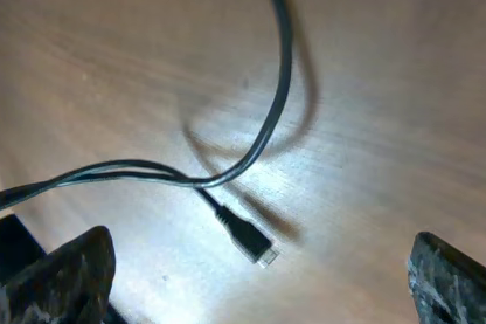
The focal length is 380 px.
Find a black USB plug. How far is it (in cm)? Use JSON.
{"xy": [248, 238], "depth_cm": 22.7}
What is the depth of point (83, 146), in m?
0.379
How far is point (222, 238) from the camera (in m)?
0.257
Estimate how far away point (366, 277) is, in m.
0.183
